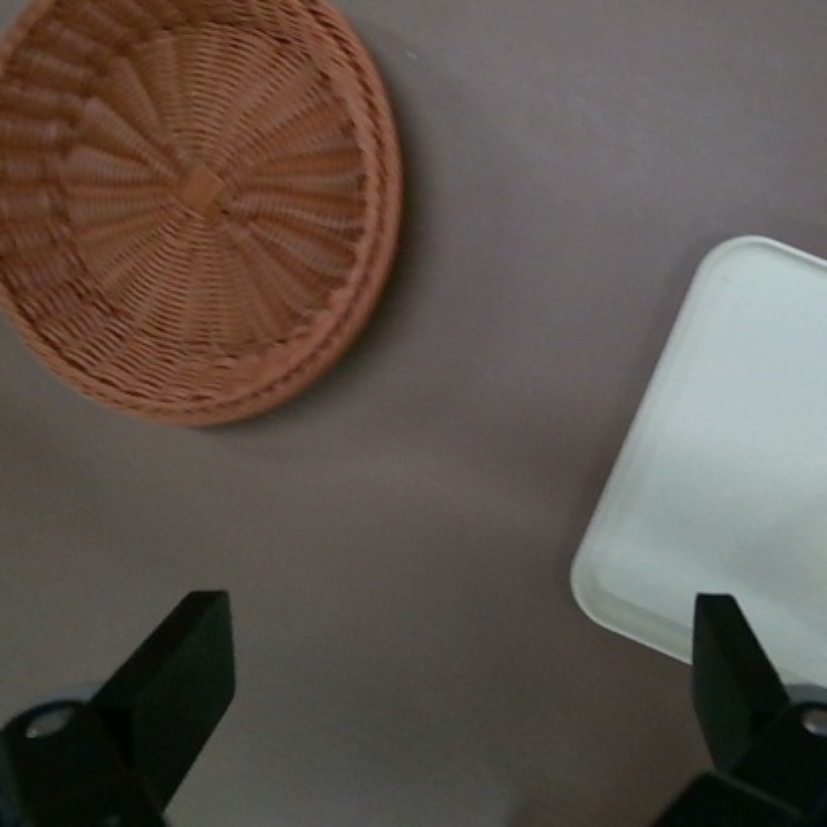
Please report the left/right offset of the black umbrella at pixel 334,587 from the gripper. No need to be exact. I don't see any black umbrella in this image.
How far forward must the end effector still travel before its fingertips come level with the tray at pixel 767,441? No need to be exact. Approximately 319 millimetres.
